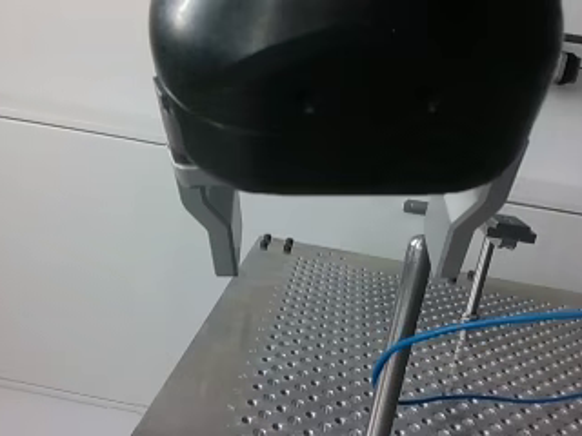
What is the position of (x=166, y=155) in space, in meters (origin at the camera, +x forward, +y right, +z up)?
(1.206, -0.270, 0.136)

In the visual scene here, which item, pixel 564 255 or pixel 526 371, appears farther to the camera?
pixel 564 255

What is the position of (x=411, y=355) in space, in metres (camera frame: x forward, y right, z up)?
(0.473, 0.104, -0.119)

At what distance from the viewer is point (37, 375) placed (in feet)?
4.569

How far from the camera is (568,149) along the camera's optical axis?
1.309m

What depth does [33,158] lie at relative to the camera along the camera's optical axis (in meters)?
1.246

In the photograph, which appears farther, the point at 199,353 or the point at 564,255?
the point at 564,255

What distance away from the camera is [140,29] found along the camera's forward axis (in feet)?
4.479

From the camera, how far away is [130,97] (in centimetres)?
140.4

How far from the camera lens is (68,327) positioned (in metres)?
1.349

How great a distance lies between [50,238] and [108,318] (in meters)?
0.231

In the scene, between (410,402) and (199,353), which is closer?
(410,402)

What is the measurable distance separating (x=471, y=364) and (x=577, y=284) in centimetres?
80.9

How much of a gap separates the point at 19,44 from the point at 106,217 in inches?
21.25

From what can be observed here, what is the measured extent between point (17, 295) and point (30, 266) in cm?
8.8

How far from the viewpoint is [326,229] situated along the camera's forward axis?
1.204 metres

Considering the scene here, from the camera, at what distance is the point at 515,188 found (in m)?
1.203
